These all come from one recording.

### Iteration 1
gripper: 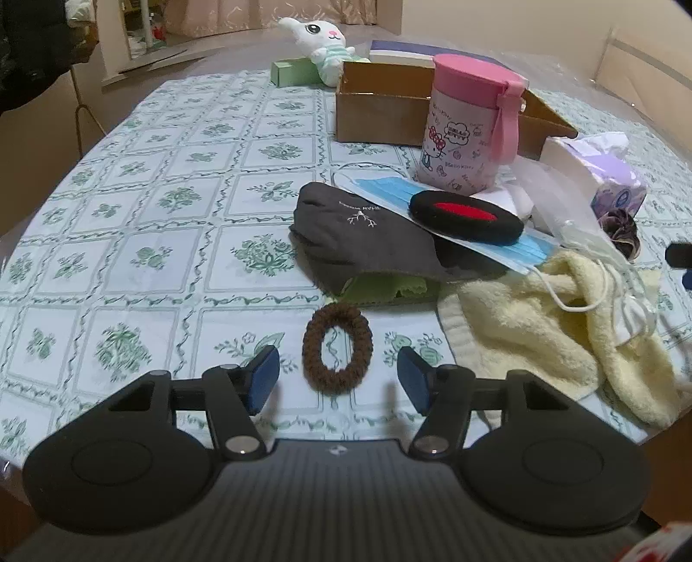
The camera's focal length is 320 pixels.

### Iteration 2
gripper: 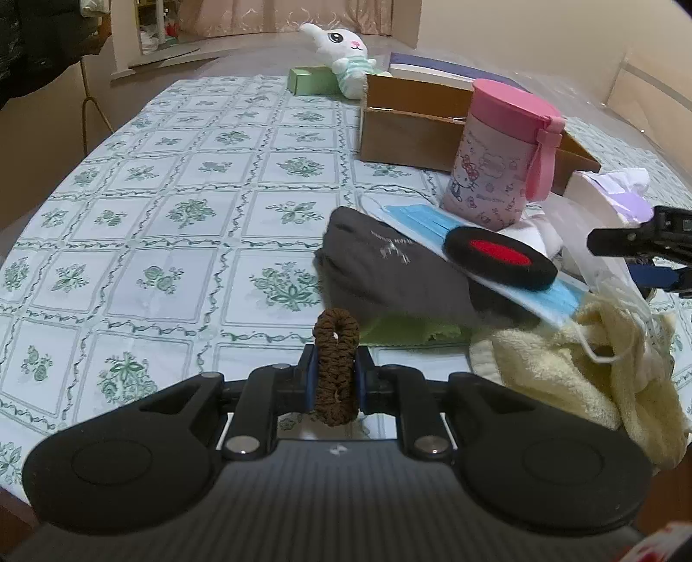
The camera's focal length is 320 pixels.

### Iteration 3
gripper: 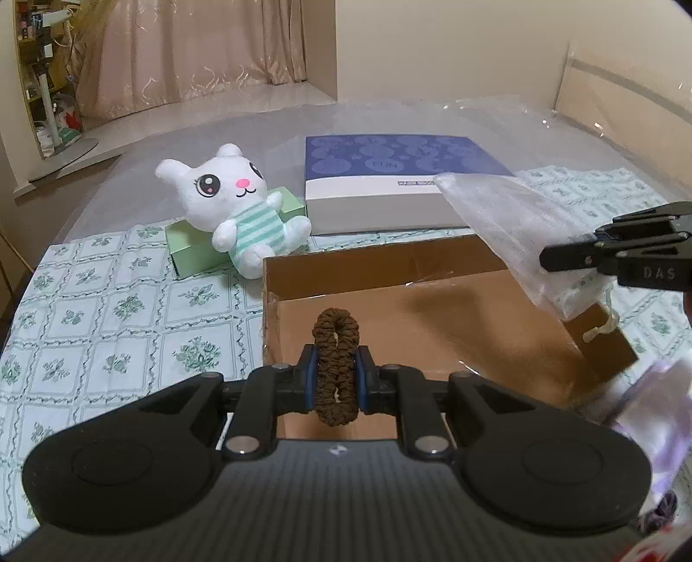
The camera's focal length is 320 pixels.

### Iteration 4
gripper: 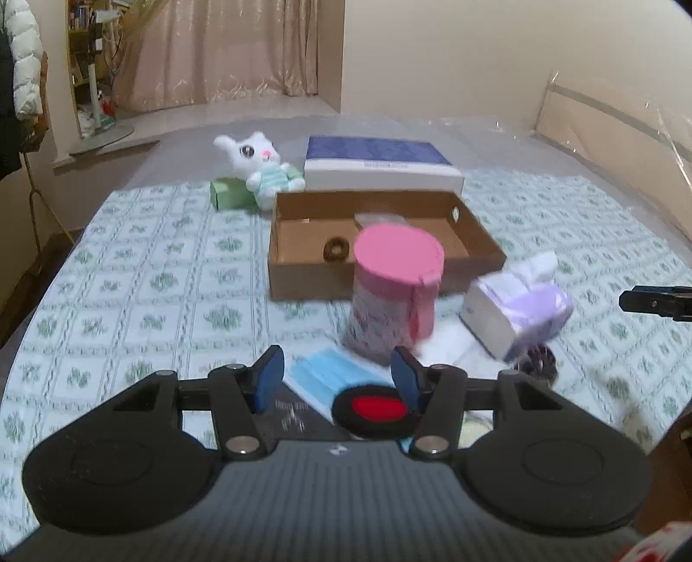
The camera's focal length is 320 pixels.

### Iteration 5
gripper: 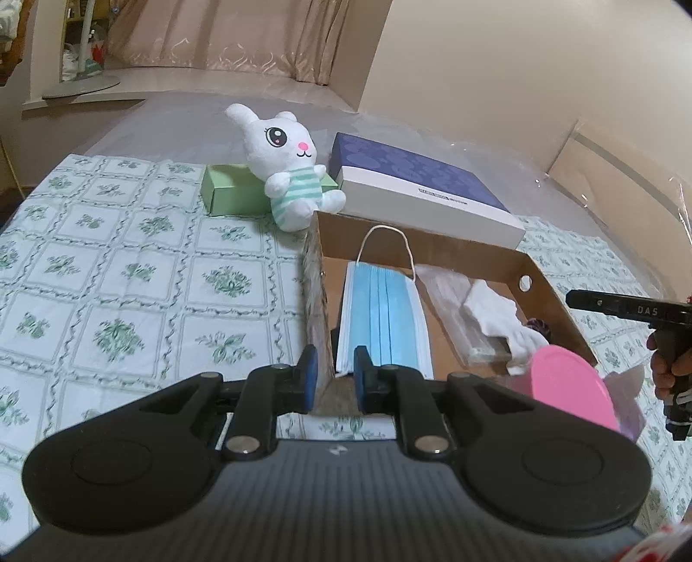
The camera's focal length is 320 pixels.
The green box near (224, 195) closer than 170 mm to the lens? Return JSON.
{"result": false}
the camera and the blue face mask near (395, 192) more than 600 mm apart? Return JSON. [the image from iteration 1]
{"result": false}
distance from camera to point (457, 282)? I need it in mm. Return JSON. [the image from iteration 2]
{"result_mm": 194}
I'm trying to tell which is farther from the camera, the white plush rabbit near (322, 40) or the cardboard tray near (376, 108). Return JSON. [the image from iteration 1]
{"result": "white plush rabbit"}
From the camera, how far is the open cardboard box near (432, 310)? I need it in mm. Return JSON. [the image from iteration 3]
{"result_mm": 337}
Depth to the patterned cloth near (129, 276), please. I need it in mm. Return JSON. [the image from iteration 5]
{"result_mm": 286}
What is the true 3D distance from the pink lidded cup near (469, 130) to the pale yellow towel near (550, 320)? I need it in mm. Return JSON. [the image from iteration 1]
{"result_mm": 177}
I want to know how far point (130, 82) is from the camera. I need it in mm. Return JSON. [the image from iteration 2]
{"result_mm": 1121}
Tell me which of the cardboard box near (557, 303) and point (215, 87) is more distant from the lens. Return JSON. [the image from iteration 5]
{"result": "point (215, 87)"}
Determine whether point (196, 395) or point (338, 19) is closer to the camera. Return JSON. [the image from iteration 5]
{"result": "point (196, 395)"}
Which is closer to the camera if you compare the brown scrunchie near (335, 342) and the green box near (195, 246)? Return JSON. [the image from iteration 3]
{"result": "brown scrunchie"}
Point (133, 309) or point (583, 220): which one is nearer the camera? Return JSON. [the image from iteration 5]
{"result": "point (133, 309)"}
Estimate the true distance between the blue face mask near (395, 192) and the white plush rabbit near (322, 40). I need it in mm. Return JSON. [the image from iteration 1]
{"result_mm": 418}
